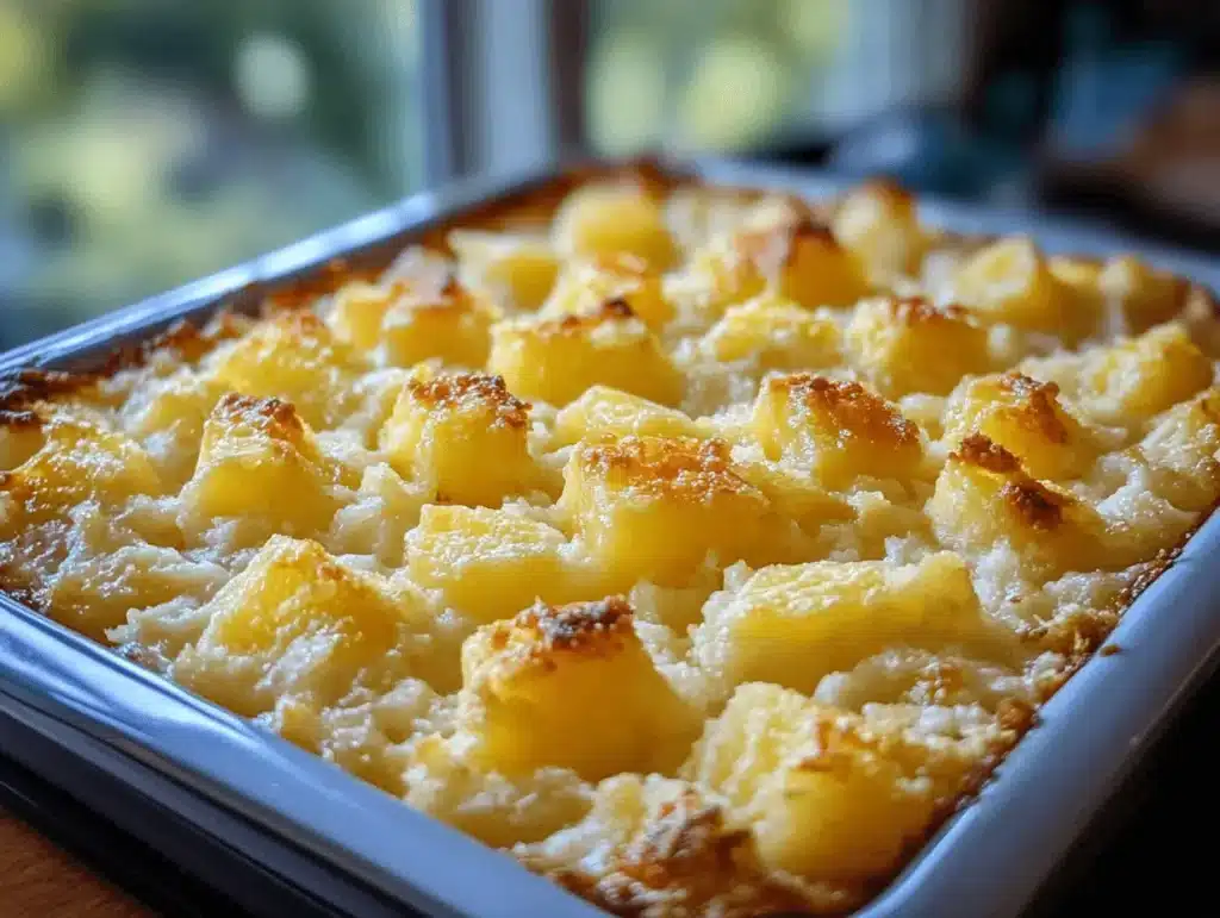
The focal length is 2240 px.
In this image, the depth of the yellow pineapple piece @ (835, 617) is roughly 31.5 cm.
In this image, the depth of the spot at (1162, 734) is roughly 30.2 cm.
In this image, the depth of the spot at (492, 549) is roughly 33.2 cm.
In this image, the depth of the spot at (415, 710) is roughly 30.9 cm.
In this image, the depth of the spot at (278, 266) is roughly 44.0 cm.
